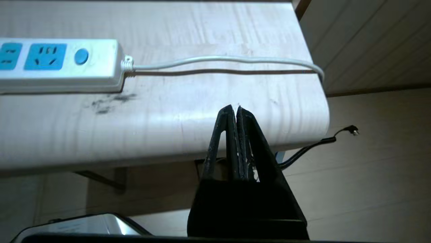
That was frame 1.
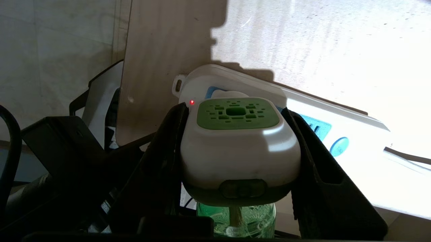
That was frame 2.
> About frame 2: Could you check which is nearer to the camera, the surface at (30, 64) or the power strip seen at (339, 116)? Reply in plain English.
The power strip seen at (339, 116), it seems.
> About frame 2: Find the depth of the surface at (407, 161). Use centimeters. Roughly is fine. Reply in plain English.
Roughly 21 cm from the viewpoint.
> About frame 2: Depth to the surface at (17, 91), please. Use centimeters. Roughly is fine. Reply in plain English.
Its depth is about 107 cm.
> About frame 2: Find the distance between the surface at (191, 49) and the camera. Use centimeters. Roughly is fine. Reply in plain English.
18 cm or so.
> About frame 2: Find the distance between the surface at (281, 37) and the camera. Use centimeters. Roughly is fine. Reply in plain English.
Maybe 17 cm.
